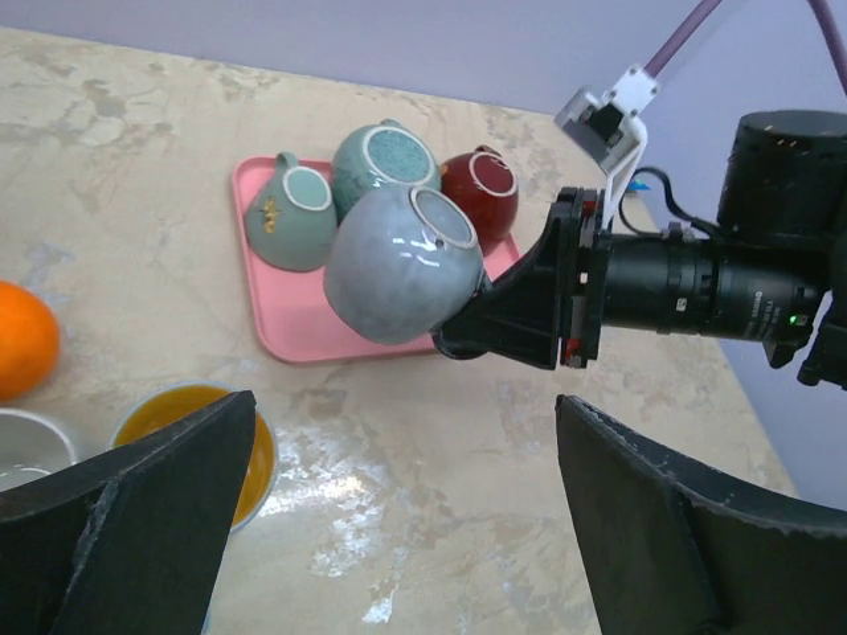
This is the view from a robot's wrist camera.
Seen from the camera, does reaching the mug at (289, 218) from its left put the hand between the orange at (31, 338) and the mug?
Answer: Yes.
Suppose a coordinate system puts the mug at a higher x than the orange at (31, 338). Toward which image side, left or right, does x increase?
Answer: Right.
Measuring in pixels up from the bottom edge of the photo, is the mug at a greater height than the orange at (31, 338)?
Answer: Yes.
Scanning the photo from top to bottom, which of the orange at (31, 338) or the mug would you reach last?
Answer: The orange.
